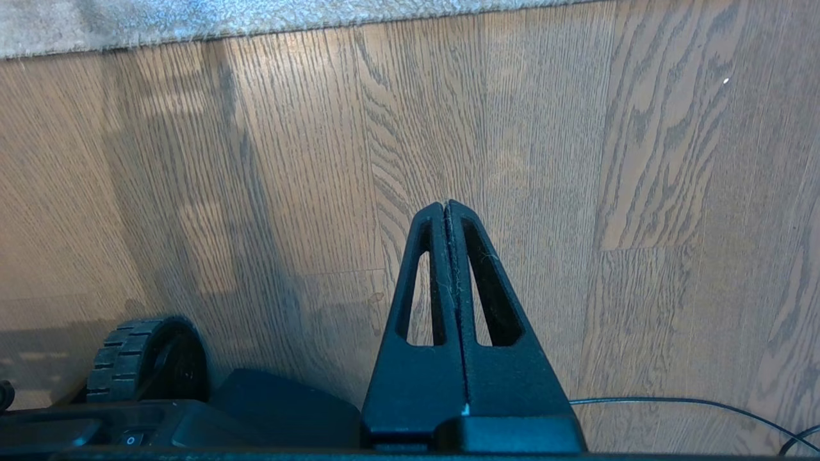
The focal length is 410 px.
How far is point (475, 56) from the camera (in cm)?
40.3
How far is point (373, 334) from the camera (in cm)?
54.0
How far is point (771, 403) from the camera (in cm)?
59.0
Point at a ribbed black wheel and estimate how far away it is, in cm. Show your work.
Pixel: (149, 360)
Edges: (94, 360), (205, 358)
Size in pixels = √((205 − 94)² + (360 − 358)²) = 111 px
Actual size ≈ 12.5 cm
Depth = focal length × actual size ÷ size in pixels = 410 × 12.5 ÷ 111 = 46.2 cm
